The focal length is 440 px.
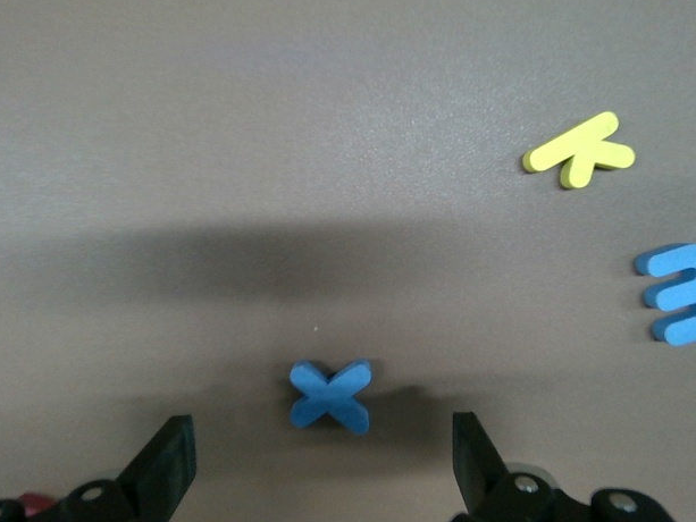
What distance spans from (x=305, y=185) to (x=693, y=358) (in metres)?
0.164

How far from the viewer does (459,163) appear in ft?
0.527

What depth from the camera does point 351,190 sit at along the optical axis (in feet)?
0.537

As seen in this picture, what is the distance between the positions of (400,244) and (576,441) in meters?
0.107

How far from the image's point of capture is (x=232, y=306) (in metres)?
0.172

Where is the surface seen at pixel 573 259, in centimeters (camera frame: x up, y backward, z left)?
(0.1, -16.4, -8.5)

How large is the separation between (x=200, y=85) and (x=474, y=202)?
10.9 cm

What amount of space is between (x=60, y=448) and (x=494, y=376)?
181mm

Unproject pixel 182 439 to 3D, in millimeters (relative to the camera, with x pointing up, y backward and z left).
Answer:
(-57, -139, 53)

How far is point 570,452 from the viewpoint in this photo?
0.175 metres

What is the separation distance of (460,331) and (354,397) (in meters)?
0.049

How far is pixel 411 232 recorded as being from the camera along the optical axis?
0.165 m

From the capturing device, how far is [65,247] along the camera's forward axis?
17.1 cm

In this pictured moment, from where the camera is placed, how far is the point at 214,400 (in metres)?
0.178

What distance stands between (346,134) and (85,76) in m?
0.099

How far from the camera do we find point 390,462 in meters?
0.179

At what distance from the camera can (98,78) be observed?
162 mm

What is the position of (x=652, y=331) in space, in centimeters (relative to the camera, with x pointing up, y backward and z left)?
(-2.7, -16.7, -11.7)
